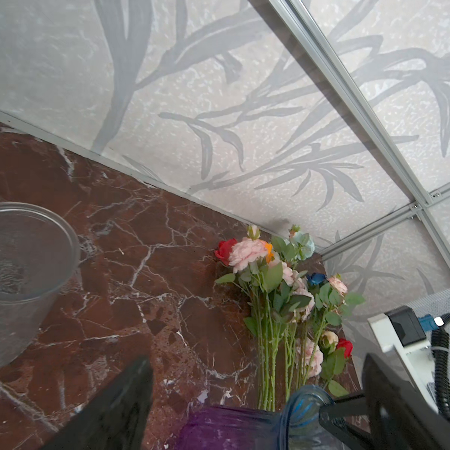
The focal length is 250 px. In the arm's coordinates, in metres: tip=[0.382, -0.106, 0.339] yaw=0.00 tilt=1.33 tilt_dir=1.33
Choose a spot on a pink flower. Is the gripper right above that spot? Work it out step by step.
Pink flower: at (249, 249)
Going straight down, the gripper lands at: (31, 444)
Error right in the picture ≈ 0.197 m
Error up in the picture ≈ 0.286 m
Picture right, in the arm's axes = (cos(yaw), sin(yaw)) = (cos(0.00), sin(0.00)) = (1.000, 0.000)
Picture up, in the arm's axes = (-sin(yaw), cos(yaw)) = (0.000, 1.000)
Move = error right × picture right + error up × picture up = 0.197 × (1.000, 0.000) + 0.286 × (0.000, 1.000) = (0.197, 0.286) m
Goal = tip + move = (0.382, -0.106) + (0.197, 0.286) = (0.579, 0.180) m
Distance to move = √(0.197² + 0.286²) = 0.347 m
Lined up (within 0.02 m)? 0.347 ≥ 0.02, so no
